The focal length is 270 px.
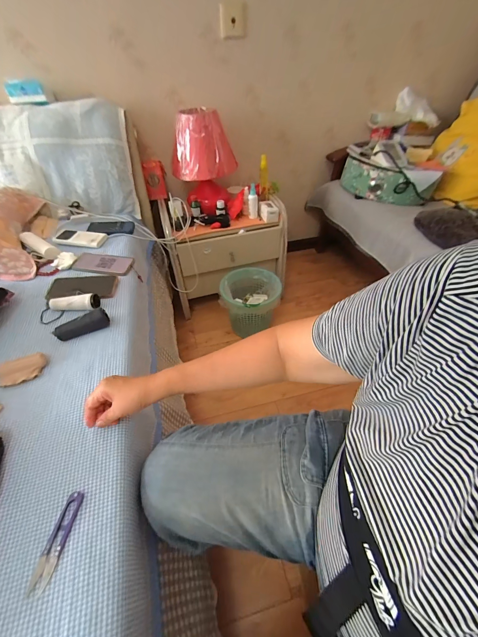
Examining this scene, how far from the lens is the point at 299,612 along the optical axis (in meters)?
0.642

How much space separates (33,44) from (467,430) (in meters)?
1.721

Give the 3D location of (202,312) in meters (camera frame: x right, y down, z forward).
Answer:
(-0.179, -0.028, 1.334)

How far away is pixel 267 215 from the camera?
110.8 cm

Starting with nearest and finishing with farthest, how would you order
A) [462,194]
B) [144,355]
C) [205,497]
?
1. [205,497]
2. [144,355]
3. [462,194]

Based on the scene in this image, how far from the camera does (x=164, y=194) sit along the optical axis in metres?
1.259

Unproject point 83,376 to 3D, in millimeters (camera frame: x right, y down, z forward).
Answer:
(-299, 112, 524)

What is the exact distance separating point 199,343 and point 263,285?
0.383 metres

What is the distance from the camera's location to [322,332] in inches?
13.60

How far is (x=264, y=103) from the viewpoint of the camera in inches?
46.83

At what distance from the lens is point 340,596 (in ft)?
1.018

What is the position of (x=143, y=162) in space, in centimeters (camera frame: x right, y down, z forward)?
(-41.0, -66.9, 116.8)

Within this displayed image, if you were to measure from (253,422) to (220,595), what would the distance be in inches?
19.89

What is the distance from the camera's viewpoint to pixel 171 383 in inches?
16.57

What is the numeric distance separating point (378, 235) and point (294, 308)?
0.487 meters

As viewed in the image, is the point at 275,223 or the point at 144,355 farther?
the point at 275,223

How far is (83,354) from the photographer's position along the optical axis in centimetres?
55.7

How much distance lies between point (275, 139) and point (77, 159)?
0.980 meters

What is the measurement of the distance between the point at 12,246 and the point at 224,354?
725 mm

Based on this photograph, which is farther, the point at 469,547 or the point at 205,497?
the point at 205,497

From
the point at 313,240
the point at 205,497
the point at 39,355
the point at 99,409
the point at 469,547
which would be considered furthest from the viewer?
the point at 313,240

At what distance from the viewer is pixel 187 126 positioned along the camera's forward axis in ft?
3.162
